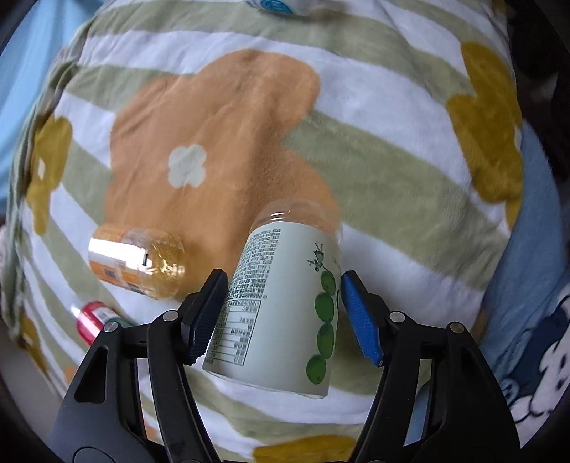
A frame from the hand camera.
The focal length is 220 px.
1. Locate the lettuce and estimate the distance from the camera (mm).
Not visible
